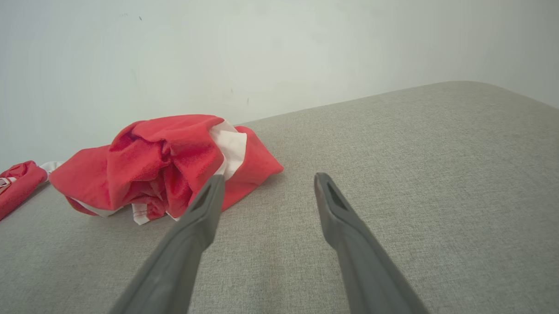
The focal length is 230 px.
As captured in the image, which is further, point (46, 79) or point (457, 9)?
point (46, 79)

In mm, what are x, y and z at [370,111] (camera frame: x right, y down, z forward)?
(147, -71, 370)

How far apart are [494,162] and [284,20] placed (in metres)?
0.497

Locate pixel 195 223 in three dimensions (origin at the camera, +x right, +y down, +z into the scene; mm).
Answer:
(-30, 24, 80)

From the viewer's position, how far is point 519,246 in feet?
0.484

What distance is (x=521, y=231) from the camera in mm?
156

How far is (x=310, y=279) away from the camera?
0.160 meters

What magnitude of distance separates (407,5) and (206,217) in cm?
64.3

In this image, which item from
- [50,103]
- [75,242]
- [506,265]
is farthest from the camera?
[50,103]

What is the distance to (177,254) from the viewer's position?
0.068 m

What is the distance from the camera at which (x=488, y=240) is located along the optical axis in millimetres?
156

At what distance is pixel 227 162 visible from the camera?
8.54 inches

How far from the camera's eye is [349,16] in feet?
1.750

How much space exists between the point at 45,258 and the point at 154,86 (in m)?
0.495

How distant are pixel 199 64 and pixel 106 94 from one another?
29.2cm

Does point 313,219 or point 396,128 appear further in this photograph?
point 396,128

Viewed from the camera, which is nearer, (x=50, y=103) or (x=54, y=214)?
(x=54, y=214)

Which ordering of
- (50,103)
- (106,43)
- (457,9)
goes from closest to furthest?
(457,9)
(106,43)
(50,103)

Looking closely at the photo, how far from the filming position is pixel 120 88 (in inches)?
24.64

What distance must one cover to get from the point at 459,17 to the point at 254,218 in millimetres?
650

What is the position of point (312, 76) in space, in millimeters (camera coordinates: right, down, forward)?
(84, -205, 595)

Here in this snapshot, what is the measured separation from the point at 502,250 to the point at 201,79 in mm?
642

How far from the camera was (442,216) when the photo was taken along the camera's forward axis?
0.587 feet
